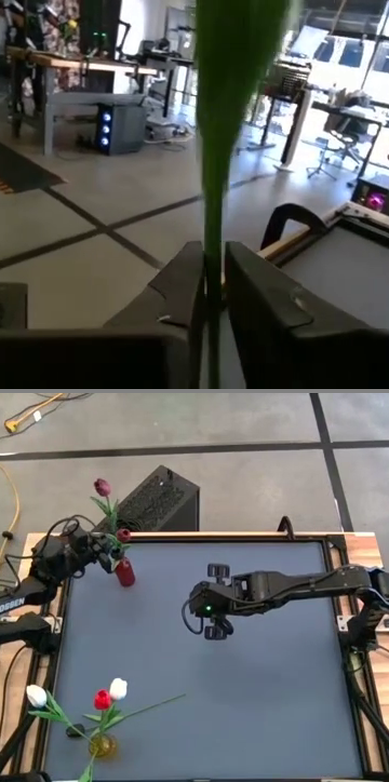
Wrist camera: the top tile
- distance from camera to the thin green stem at <213, 270>: 3.8 inches
